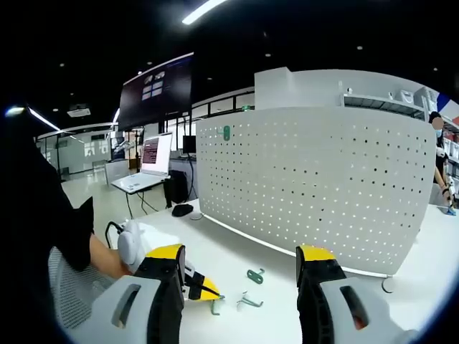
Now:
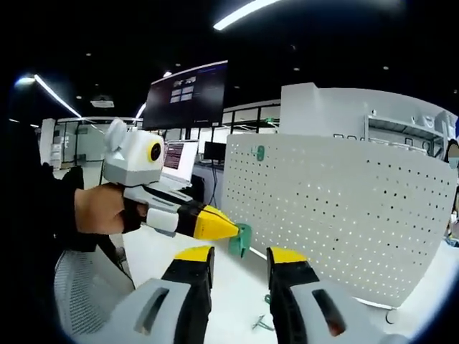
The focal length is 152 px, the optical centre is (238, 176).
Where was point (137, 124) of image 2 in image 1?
[115, 128]
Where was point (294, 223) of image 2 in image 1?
[275, 198]
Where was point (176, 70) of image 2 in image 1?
[146, 68]
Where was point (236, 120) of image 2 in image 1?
[212, 111]
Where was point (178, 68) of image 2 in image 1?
[149, 66]
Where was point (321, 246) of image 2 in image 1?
[307, 219]
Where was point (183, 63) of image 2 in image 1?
[154, 61]
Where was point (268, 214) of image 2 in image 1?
[248, 193]
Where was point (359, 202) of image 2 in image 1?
[339, 167]
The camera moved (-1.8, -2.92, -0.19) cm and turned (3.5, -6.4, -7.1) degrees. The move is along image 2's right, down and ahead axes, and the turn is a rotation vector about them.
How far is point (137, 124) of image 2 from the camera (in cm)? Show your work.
Match in image 1: (115, 128)
Lens distortion: too large to triangulate
Estimated depth ~ 473.8 cm
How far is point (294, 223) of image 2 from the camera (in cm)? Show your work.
Match in image 1: (275, 198)
Lens distortion: too large to triangulate
Estimated depth ~ 35.2 cm
